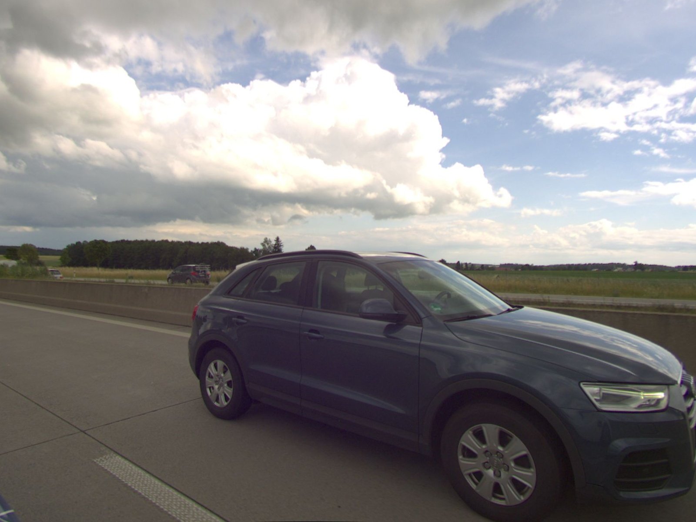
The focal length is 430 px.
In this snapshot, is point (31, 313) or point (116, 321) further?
point (31, 313)

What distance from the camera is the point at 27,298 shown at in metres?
17.1

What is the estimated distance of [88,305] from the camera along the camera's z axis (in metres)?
13.4

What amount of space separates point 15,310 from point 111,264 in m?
11.7

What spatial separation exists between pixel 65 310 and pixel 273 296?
1225 centimetres

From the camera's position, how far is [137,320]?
37.7 feet

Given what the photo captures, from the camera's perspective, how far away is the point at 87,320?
11.5m

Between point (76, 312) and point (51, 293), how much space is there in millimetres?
3158

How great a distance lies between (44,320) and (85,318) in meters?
1.03

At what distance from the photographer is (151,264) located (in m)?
5.29

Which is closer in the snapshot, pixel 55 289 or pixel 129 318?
pixel 129 318

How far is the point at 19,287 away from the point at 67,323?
10199 mm

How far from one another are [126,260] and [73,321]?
7.45 m

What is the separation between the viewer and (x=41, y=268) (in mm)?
21526

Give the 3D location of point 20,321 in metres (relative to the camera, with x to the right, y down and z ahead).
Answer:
(-9.21, 1.63, 11.29)

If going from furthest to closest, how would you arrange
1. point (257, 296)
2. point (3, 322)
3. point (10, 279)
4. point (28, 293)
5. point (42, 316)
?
point (10, 279) > point (28, 293) > point (42, 316) > point (3, 322) > point (257, 296)

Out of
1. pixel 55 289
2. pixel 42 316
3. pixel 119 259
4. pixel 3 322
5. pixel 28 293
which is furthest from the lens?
pixel 28 293

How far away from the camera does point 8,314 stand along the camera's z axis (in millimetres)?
13068

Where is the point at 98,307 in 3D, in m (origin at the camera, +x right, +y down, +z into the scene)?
(-7.98, 1.43, 13.01)

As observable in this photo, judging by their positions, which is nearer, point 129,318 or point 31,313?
point 129,318

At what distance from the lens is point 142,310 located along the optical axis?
456 inches

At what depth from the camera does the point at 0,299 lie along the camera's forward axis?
63.2 feet

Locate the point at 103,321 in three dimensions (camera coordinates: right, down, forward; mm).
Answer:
(-6735, 1600, 11221)
